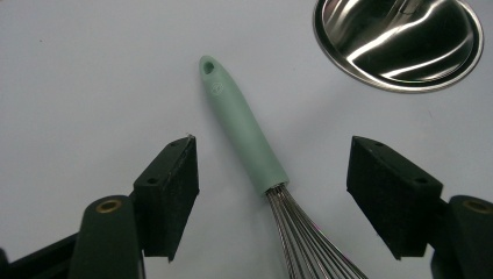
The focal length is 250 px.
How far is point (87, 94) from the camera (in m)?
0.213
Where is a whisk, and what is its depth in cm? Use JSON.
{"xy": [315, 259], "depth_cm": 15.4}
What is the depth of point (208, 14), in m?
0.244
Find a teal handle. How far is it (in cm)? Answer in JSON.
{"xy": [228, 102], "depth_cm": 17.9}
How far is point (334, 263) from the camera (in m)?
0.154
